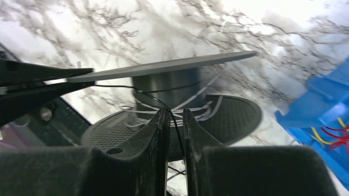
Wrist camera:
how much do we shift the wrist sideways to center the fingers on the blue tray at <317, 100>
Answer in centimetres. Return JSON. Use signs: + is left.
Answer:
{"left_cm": -15.0}
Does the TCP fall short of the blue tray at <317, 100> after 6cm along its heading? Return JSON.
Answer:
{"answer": false}
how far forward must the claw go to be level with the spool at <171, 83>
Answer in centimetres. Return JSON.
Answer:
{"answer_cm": 5.0}
